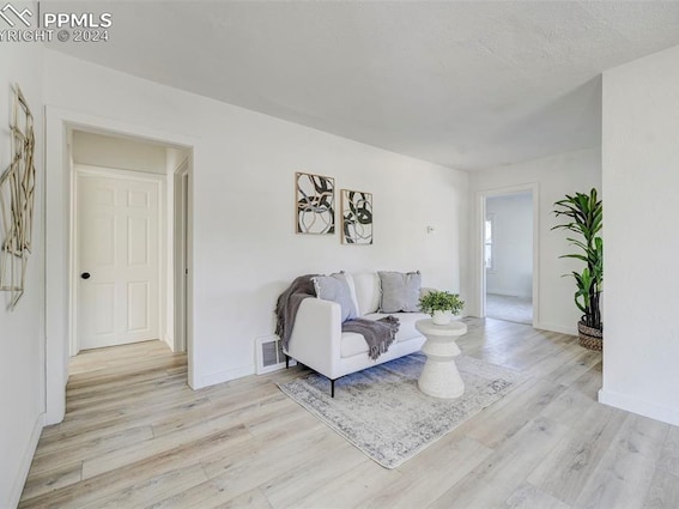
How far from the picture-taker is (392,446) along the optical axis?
6.07 ft

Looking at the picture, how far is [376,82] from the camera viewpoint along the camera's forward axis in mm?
2468

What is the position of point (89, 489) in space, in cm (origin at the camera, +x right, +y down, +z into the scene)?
(-124, 116, 156)

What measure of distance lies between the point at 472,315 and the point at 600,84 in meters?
3.76

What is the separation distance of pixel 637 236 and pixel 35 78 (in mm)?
4123

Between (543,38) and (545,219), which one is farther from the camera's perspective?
(545,219)

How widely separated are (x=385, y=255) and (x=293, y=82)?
7.72ft

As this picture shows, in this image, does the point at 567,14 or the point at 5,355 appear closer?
the point at 5,355

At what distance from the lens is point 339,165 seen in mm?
3627

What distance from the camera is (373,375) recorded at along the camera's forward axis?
287 centimetres

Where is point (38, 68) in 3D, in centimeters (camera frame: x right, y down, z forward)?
(-193, -119, 202)

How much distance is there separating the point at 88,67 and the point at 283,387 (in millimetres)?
2841

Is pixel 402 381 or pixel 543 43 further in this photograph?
pixel 402 381

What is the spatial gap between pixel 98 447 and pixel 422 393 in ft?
7.24

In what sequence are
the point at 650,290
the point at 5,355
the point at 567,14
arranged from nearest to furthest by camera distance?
the point at 5,355 → the point at 567,14 → the point at 650,290

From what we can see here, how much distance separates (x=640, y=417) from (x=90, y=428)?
12.4 feet

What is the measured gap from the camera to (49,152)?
2133mm

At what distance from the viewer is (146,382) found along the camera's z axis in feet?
9.09

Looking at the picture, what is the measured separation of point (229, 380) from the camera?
110 inches

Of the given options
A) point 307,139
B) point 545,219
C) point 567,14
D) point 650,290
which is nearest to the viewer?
point 567,14

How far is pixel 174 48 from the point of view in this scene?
2089 mm

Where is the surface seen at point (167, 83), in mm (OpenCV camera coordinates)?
(-1384, -1381, 2520)

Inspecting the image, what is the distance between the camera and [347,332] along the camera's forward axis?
2.63m
